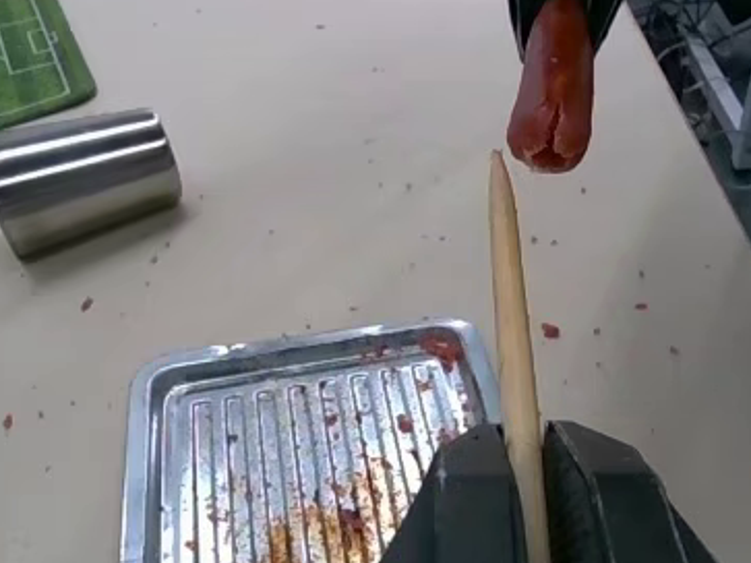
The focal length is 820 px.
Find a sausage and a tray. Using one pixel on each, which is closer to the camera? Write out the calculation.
Sausage: at (553, 106), depth ≈ 16.1 cm
Tray: at (282, 456), depth ≈ 29.0 cm
Comparison: 16.1 < 29.0
Closer to the camera: sausage
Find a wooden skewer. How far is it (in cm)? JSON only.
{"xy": [505, 251], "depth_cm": 13.9}
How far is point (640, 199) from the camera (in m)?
0.386
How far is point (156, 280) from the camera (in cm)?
37.2
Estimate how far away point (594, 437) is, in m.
0.088
